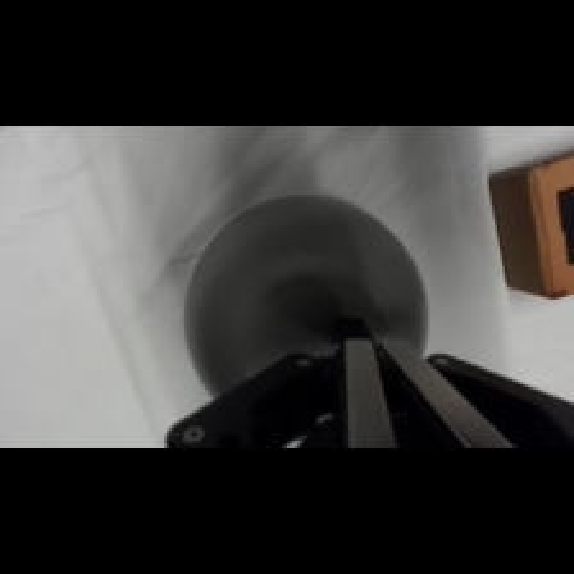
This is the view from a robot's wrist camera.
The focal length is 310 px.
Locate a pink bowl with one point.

I can't see the pink bowl here.

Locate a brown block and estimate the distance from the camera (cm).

(539, 224), 19.9 cm

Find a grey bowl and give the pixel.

(275, 295)

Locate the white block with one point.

I don't see a white block.

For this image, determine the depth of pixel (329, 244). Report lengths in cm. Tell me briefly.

Somewhere near 17.9 cm.

